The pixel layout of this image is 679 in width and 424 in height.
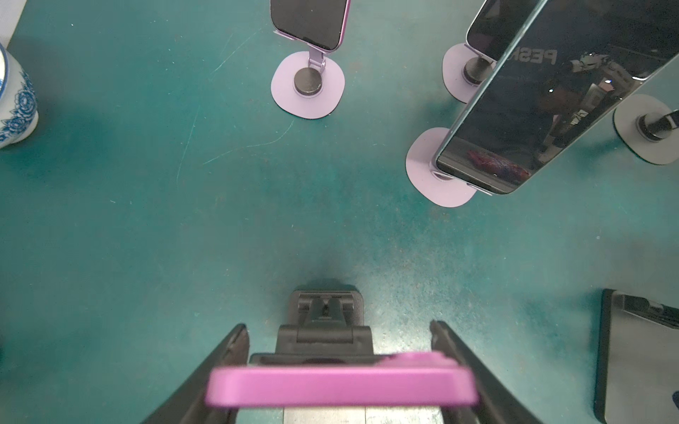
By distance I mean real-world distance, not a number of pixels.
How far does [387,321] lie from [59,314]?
300 mm

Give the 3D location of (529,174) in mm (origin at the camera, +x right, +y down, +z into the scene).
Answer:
(149, -22, 183)

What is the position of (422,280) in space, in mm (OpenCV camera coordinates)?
(85, 70, 233)

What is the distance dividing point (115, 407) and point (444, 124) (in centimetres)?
40.3

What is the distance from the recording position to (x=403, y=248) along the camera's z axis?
240 millimetres

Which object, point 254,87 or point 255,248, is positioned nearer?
point 255,248

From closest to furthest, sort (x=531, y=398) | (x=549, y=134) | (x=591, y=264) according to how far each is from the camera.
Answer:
(x=549, y=134)
(x=531, y=398)
(x=591, y=264)

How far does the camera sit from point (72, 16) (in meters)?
0.286

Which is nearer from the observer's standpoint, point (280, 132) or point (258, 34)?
point (280, 132)

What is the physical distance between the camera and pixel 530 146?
0.552ft

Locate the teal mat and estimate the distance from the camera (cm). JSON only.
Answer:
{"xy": [146, 220], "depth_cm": 23.6}

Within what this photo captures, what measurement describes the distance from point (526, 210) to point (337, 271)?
8.28 inches

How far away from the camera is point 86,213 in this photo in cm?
23.5

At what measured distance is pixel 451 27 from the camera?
0.303 metres

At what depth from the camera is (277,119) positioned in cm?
26.5

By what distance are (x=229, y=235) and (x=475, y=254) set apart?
9.77 inches

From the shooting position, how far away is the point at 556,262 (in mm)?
242

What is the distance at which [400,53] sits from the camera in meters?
0.291
